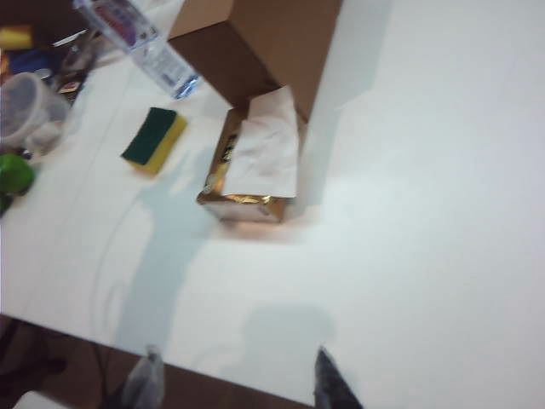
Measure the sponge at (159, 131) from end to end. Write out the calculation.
Real span ≈ 10.6 cm
Edge pixels: (137, 167), (172, 111)
Span in pixels = sqrt((172 - 137)^2 + (167 - 111)^2) = 66 px
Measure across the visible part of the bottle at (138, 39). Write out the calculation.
Real span ≈ 5.8 cm
Edge pixels: (126, 53), (151, 25)
Span in pixels = sqrt((151 - 126)^2 + (53 - 25)^2) = 38 px
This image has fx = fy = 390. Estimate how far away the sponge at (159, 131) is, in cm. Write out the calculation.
Depth = focal length * real span / span in pixels = 390 * 10.6 / 66 = 62.6 cm
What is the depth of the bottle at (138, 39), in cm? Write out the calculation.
Depth = focal length * real span / span in pixels = 390 * 5.8 / 38 = 59.5 cm
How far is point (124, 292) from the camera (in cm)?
54.3
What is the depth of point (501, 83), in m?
0.395
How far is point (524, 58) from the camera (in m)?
0.394
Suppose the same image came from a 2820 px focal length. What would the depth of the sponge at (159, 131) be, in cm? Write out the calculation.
Depth = focal length * real span / span in pixels = 2820 * 10.6 / 66 = 452.9 cm
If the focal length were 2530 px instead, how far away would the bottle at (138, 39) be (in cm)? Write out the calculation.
Depth = focal length * real span / span in pixels = 2530 * 5.8 / 38 = 386.2 cm
